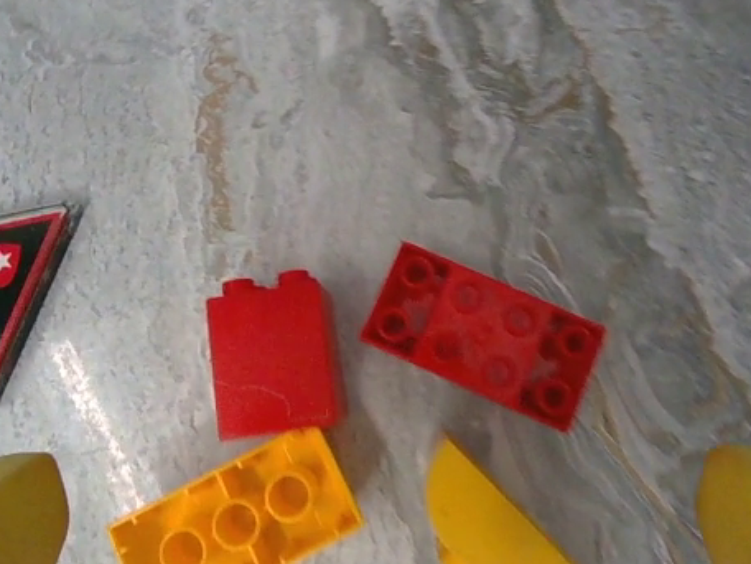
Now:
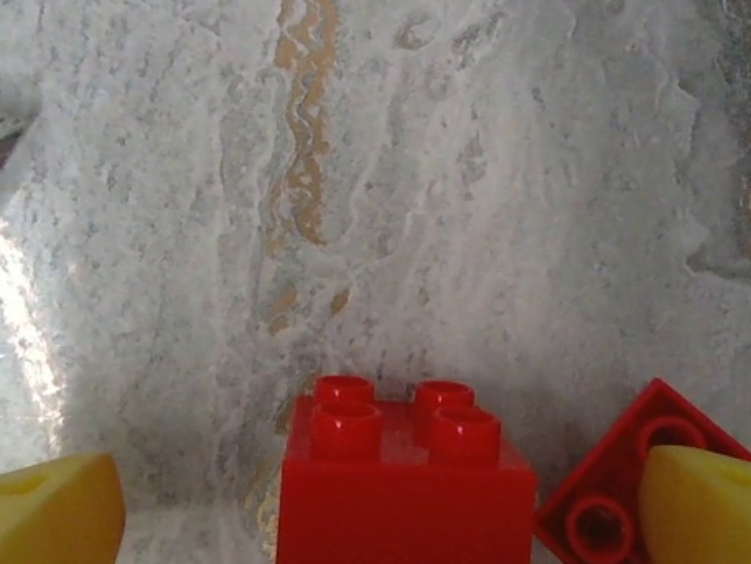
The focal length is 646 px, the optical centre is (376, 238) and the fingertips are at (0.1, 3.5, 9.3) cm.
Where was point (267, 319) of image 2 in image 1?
[214, 274]
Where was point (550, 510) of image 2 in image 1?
[368, 324]
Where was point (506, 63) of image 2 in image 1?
[308, 122]
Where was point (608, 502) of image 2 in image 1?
[394, 309]
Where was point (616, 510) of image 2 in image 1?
[395, 310]
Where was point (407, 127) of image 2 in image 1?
[266, 165]
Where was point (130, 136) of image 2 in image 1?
[133, 201]
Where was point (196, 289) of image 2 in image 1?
[176, 267]
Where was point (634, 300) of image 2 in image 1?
[403, 222]
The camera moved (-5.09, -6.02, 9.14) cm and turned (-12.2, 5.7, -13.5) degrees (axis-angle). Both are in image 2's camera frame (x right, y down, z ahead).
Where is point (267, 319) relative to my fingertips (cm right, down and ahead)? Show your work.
Match in image 1: (214, 274)
Lens distortion: small
Without the rotation = (214, 274) rotated by (12.2, -5.7, 13.5) degrees = (153, 87)
Parallax in y = 87 - 319 = -232 px
Pixels from centre = 87 - 238 = -151 px
Depth = (focal length * move down - pixels from centre * move ahead) / parallax = (646 * (-6.02) - (-151) * 9.14) / (-232) = (-3888.92 - (-1380.14)) / (-232) = -2508.78 / (-232) = 10.8 cm
Right of the camera = (x - centre x) * depth / focal length = (267 - 376) * 10.8 / 646 = -1.8 cm
Down from the camera = (y - centre y) * depth / focal length = (319 - 238) * 10.8 / 646 = 1.4 cm
Offset = (right, down, depth) - fingertips = (-1.8, 1.4, 10.8) - (0.1, 3.5, 9.3) = (-1.9, -2.1, 1.5) cm
Between the fingers? no
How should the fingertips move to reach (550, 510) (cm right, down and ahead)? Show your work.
Match in image 1: (368, 324)
Lens distortion: small
Without the rotation = (368, 324) rotated by (12.2, -5.7, 13.5) degrees = (300, 175)
Parallax in y = 175 - 510 = -335 px
Pixels from centre = 175 - 238 = -63 px
Depth = (focal length * move down - pixels from centre * move ahead) / parallax = (646 * (-6.02) - (-63) * 9.14) / (-335) = (-3888.92 - (-575.82)) / (-335) = -3313.1 / (-335) = 9.9 cm
Right of the camera = (x - centre x) * depth / focal length = (550 - 376) * 9.9 / 646 = 2.7 cm
Down from the camera = (y - centre y) * depth / focal length = (510 - 238) * 9.9 / 646 = 4.2 cm
Offset = (right, down, depth) - fingertips = (2.7, 4.2, 9.9) - (0.1, 3.5, 9.3) = (2.6, 0.7, 0.6) cm
Between the fingers? maybe
